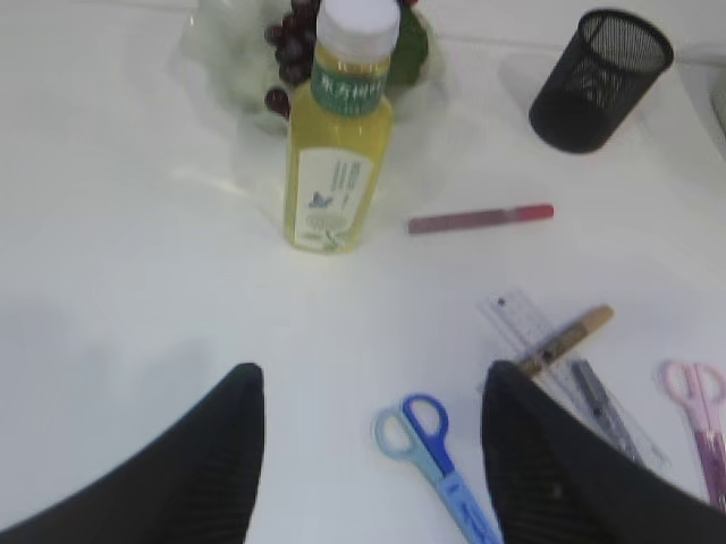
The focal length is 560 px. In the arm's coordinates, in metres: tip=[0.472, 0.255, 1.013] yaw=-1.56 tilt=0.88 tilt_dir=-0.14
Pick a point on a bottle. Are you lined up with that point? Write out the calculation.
Bottle: at (342, 119)
Going straight down, the gripper lands at: (287, 502)
Gap right in the image ≈ 0.006 m
Gap up in the image ≈ 0.187 m
Image right, in the arm's axes = (cos(yaw), sin(yaw)) = (cos(-1.56), sin(-1.56)) = (0.011, -1.000)
Image up, in the arm's axes = (-sin(yaw), cos(yaw)) = (1.000, 0.011)
Move = gap right × image right + gap up × image up = 0.006 × (0.011, -1.000) + 0.187 × (1.000, 0.011) = (0.187, -0.004) m
New position = tip + move = (0.472, 0.255) + (0.187, -0.004) = (0.659, 0.251) m
Length of the move = √(0.187² + (-0.004)²) = 0.187 m
Lined up (within 0.02 m)? 0.187 ≥ 0.02, so no
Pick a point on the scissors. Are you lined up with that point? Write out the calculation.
Scissors: at (424, 452)
Going straight down, the gripper lands at: (287, 502)
Gap right in the image ≈ 0.085 m
Gap up in the image ≈ 0.031 m
Image right, in the arm's axes = (cos(yaw), sin(yaw)) = (cos(-1.56), sin(-1.56)) = (0.011, -1.000)
Image up, in the arm's axes = (-sin(yaw), cos(yaw)) = (1.000, 0.011)
Move = gap right × image right + gap up × image up = 0.085 × (0.011, -1.000) + 0.031 × (1.000, 0.011) = (0.032, -0.085) m
New position = tip + move = (0.472, 0.255) + (0.032, -0.085) = (0.504, 0.170) m
Length of the move = √(0.032² + (-0.085)²) = 0.091 m
Lined up (within 0.02 m)? 0.091 ≥ 0.02, so no
